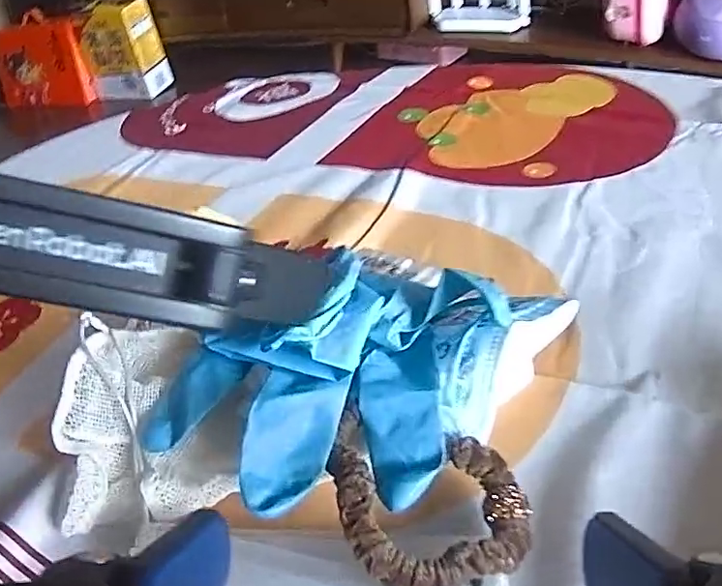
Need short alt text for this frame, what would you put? Robot arm over a small pile of items on a patterned cloth
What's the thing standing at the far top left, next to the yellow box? It's an orange-red box or bag with a dark printed design on it.
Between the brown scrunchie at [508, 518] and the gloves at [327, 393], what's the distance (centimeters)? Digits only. 7.1
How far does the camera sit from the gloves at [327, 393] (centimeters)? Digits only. 23.3
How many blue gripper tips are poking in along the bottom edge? Two
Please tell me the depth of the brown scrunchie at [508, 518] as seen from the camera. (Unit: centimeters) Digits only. 21.2
